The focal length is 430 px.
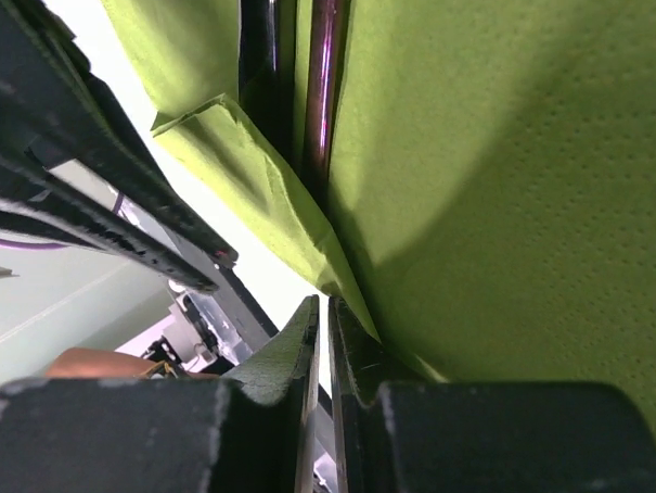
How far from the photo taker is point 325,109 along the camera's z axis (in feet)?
0.290

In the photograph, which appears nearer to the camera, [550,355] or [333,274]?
[550,355]

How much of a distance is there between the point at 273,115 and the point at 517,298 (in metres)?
0.074

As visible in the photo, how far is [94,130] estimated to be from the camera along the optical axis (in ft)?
0.317

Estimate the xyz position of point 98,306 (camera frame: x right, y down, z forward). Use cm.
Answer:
(-96.5, 25.3, 176.2)

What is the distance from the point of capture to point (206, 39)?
4.56 inches

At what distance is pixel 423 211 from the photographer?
81mm

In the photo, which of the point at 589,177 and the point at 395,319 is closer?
the point at 589,177

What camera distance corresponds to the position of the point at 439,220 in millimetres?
79

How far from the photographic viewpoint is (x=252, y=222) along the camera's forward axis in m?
0.153

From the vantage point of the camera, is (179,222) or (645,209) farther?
(179,222)

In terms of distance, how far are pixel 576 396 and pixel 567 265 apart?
33 millimetres

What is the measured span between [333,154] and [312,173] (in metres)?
0.012

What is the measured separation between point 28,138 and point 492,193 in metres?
0.096

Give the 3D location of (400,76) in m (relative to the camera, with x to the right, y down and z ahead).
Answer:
(0.011, -0.027, 0.067)

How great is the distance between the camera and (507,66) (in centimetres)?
5.1

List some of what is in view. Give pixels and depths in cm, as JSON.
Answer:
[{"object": "napkin", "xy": [497, 186], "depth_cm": 6.3}]

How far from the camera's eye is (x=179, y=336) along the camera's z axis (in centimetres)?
108.4
